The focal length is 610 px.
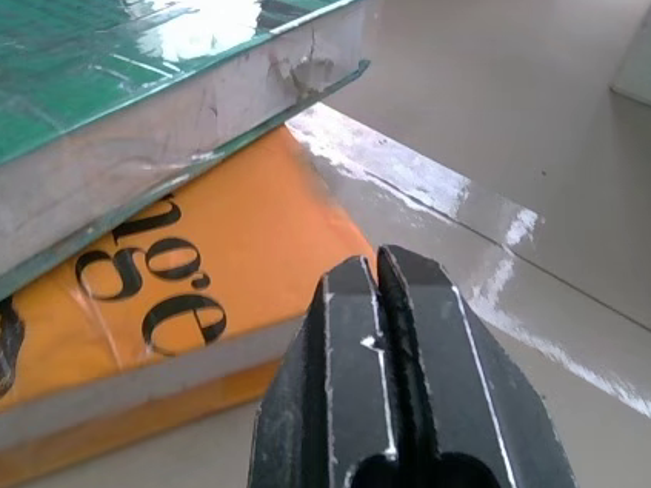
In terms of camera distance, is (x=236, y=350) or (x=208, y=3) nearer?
(x=236, y=350)

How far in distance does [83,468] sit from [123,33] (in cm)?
11.0

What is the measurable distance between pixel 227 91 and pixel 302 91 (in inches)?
1.37

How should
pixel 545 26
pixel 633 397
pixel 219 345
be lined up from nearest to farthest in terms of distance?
1. pixel 219 345
2. pixel 633 397
3. pixel 545 26

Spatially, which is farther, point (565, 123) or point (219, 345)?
point (565, 123)

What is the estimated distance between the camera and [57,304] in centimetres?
12.7

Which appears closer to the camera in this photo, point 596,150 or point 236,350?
point 236,350

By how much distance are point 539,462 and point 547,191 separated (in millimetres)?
186

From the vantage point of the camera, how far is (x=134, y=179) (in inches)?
5.60

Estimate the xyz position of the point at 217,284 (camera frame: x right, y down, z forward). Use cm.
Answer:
(-2.4, 0.9, 13.6)

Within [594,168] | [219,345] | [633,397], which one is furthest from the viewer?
[594,168]

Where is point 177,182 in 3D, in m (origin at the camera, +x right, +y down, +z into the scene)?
(-0.038, -0.016, 0.153)

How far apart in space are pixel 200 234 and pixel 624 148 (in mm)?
205

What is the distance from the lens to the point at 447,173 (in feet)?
0.753

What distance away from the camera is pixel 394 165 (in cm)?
22.7

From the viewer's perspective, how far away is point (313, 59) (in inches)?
7.21

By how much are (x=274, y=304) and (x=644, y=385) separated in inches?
4.52

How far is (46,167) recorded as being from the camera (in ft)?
0.399

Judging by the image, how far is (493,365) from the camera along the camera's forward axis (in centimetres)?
7.0

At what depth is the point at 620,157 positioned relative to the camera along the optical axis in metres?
0.260

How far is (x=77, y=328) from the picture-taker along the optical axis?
0.407 ft

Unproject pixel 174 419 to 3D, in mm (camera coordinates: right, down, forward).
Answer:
(-34, 40, 140)

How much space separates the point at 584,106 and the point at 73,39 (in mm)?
229
